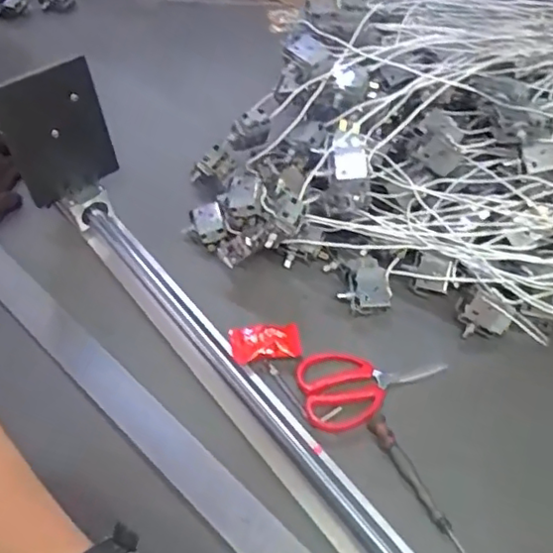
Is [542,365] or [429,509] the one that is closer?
[429,509]

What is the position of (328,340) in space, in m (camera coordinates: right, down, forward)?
(0.053, 0.063, 0.607)

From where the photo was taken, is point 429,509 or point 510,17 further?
point 510,17

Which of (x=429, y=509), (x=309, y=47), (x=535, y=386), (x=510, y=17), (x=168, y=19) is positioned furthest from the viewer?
(x=168, y=19)

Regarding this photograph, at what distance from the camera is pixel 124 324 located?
24.70 inches

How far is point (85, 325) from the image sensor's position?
628mm

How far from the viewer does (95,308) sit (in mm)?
642

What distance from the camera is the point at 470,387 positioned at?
1.876 feet

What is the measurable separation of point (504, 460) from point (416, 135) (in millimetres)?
326

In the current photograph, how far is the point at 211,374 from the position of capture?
22.91 inches

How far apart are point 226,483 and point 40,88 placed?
0.409 meters

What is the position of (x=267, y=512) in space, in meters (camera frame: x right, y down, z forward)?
(-0.007, 0.190, 0.506)

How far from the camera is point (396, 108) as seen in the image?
2.125 ft

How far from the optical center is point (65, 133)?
63.2cm

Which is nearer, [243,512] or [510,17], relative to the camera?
[243,512]

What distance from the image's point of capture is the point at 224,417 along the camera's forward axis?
55.8cm

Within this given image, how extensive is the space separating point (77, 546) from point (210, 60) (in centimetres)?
80.8

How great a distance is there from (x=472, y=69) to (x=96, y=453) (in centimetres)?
54.2

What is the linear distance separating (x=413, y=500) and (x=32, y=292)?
434 millimetres

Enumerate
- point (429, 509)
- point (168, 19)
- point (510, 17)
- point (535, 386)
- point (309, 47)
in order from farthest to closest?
point (168, 19)
point (510, 17)
point (309, 47)
point (535, 386)
point (429, 509)

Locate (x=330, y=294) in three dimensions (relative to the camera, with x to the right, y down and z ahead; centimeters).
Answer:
(5.8, 1.9, 64.4)

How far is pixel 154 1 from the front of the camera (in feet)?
3.373

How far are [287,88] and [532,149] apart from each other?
26.4cm
